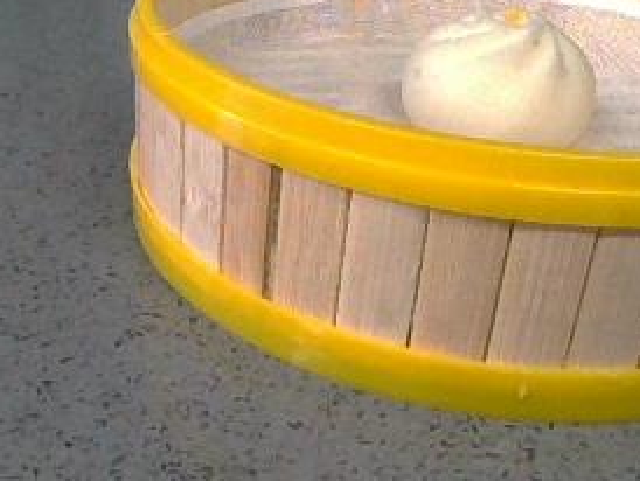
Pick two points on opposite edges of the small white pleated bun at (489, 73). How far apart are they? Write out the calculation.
Actual size ≈ 5.4 cm
Endpoints: (408, 65), (594, 85)
Size in the image = sqrt((594 - 408)^2 + (85 - 65)^2) = 187 px
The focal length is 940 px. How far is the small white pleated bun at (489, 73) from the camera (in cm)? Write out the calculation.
Depth = focal length * actual size / size in the image = 940 * 5.4 / 187 = 27.1 cm
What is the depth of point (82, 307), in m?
0.25
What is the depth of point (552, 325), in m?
0.20
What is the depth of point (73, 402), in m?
0.22
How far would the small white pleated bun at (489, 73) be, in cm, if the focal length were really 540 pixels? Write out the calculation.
Depth = focal length * actual size / size in the image = 540 * 5.4 / 187 = 15.6 cm
